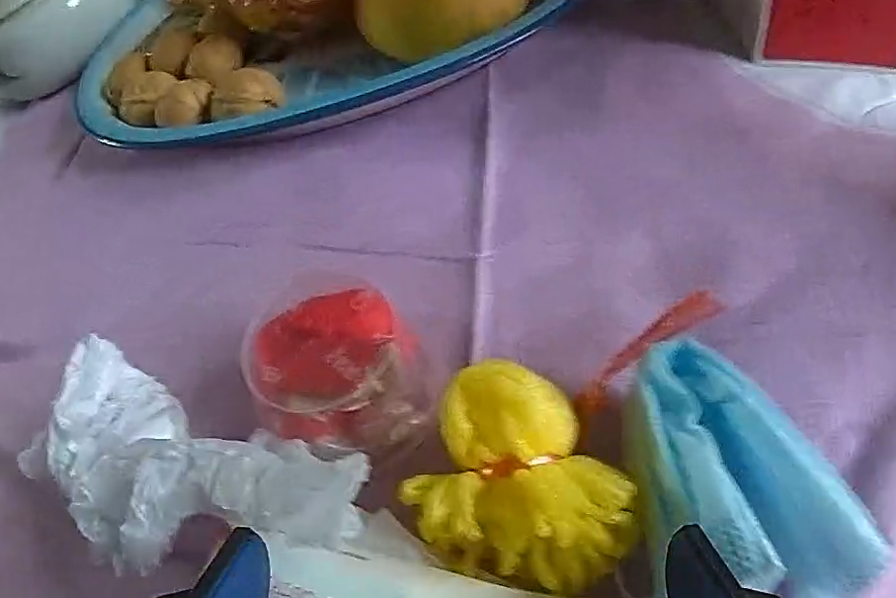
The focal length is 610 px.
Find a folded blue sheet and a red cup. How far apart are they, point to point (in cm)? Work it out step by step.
Folded blue sheet: pixel (745, 464), depth ≈ 12.1 cm
Red cup: pixel (339, 365), depth ≈ 14.7 cm
Gap in the image plane ≈ 9.4 cm
Depth gap = 14.7 - 12.1 = 2.6 cm
Total distance = sqrt(gap in the image plane^2 + depth gap^2) = sqrt(9.4^2 + 2.6^2) = 9.8 cm
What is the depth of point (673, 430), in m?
0.13
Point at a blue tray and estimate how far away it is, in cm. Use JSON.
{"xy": [309, 124], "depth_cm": 23.1}
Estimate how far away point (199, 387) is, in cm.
18.4
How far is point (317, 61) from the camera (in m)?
0.27
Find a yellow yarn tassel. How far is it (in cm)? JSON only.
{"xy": [518, 482], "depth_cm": 12.5}
